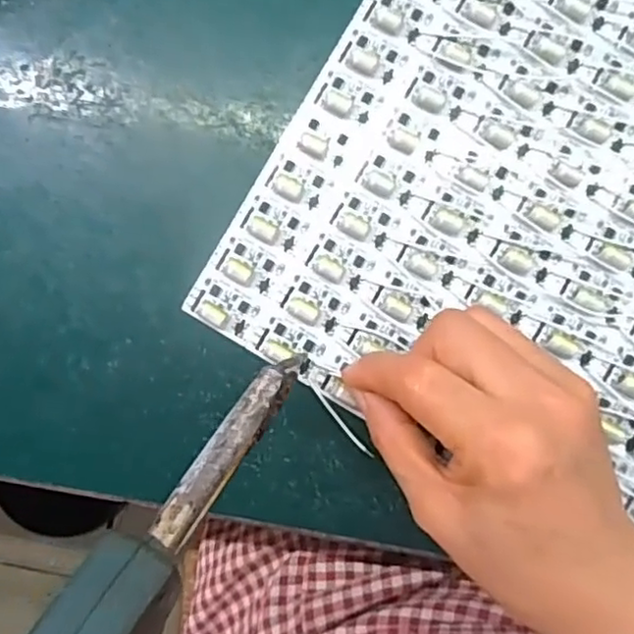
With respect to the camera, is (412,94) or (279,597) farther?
(279,597)

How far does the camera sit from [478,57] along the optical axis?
299 millimetres

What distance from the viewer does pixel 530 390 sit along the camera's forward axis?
231 mm

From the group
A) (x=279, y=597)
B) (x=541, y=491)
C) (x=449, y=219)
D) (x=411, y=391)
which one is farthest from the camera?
(x=279, y=597)

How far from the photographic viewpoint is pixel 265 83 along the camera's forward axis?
29.6 centimetres

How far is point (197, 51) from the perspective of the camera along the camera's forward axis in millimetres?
294

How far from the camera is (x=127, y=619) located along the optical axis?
0.628 feet

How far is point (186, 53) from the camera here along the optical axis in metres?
0.29

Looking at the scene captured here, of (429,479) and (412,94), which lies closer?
(429,479)

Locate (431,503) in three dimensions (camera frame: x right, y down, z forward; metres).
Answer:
(0.041, 0.068, 0.249)

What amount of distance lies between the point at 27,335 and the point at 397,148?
0.19m

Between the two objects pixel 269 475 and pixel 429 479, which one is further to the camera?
pixel 269 475

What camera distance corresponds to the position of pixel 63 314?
29.8 centimetres

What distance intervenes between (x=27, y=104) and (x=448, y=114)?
19.8cm

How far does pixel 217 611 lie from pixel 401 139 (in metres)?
0.31

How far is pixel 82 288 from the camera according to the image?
29.7cm

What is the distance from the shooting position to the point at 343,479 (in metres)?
0.30

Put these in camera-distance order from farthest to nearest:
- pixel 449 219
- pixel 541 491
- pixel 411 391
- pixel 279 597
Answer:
pixel 279 597 → pixel 449 219 → pixel 411 391 → pixel 541 491

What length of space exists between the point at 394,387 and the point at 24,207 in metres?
0.19

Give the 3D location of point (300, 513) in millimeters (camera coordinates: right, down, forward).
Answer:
(-9, 89, 301)

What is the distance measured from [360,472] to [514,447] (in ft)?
0.34

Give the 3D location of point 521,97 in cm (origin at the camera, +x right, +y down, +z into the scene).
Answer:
(9.0, -9.9, 29.4)

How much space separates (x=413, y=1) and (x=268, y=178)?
0.348 feet
